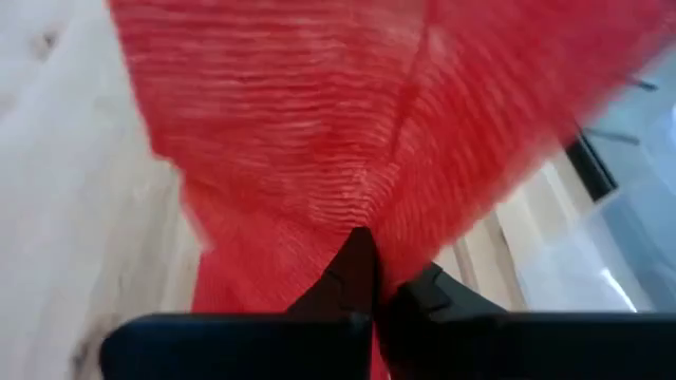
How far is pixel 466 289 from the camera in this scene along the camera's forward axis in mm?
66

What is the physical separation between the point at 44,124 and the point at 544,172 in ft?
1.48

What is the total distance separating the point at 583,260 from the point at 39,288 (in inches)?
15.98

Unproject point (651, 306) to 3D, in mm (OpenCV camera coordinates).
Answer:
(275, 103, 297)

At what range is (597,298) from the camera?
28.8 cm

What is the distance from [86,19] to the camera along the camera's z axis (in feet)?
1.01

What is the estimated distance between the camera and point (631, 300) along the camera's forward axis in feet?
0.97

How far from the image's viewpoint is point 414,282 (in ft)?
0.23

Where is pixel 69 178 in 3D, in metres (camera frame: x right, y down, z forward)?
(-0.175, -0.007, 0.223)

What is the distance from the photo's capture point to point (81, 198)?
217 millimetres

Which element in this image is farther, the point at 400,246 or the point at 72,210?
the point at 72,210

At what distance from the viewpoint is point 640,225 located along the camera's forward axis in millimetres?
359

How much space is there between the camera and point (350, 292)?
6.4 cm

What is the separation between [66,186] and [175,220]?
72 mm

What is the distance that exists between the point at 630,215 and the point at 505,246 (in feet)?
0.60

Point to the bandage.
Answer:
(318, 126)

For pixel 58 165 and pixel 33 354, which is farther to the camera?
pixel 58 165

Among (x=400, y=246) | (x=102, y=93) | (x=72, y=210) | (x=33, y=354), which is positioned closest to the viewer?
(x=400, y=246)
